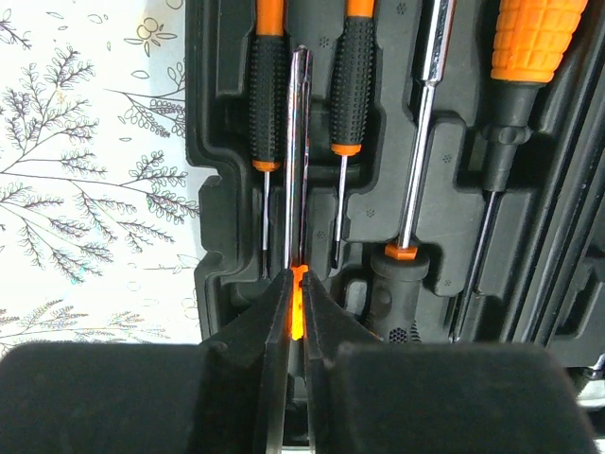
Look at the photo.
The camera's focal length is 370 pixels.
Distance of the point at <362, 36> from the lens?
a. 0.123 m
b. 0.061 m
a
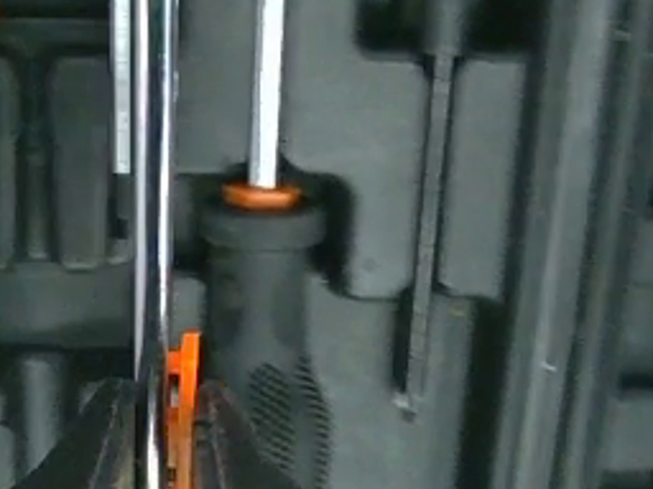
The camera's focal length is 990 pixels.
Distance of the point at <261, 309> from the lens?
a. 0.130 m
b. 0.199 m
b
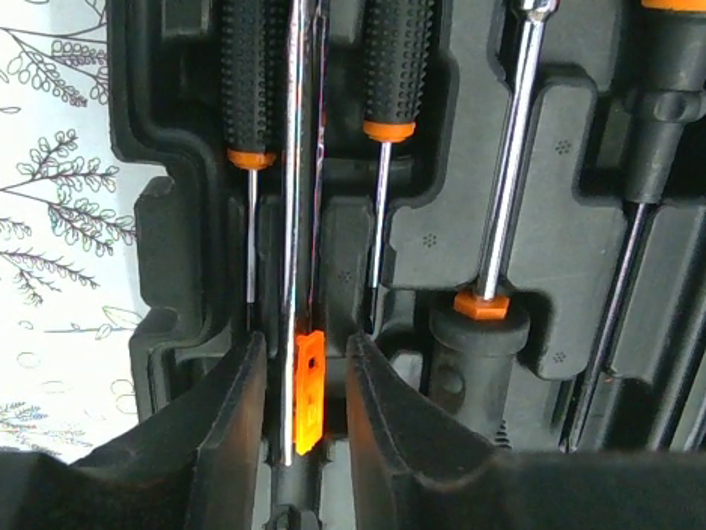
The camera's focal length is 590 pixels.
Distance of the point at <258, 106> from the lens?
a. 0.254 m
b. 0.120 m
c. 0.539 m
b
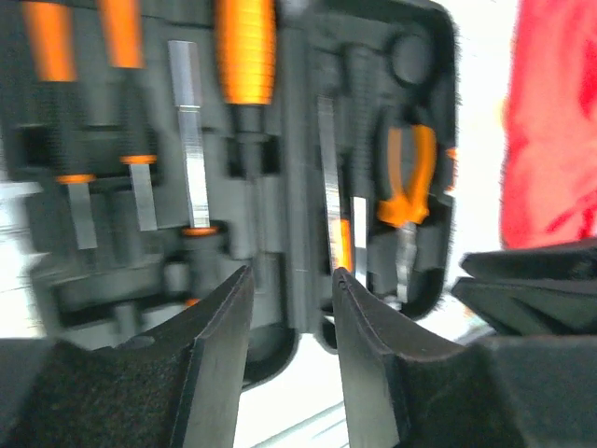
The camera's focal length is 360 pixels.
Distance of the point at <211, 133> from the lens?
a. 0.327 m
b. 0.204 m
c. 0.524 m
b
